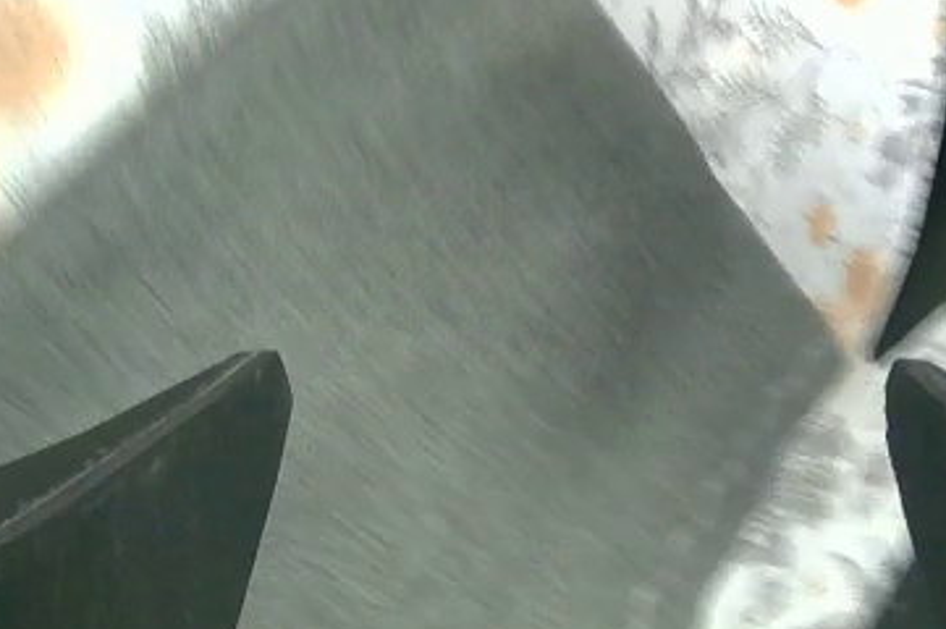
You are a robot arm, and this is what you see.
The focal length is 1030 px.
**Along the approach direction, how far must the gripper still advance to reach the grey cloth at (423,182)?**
12.0 centimeters

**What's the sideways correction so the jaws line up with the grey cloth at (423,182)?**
left: 4.7 centimeters

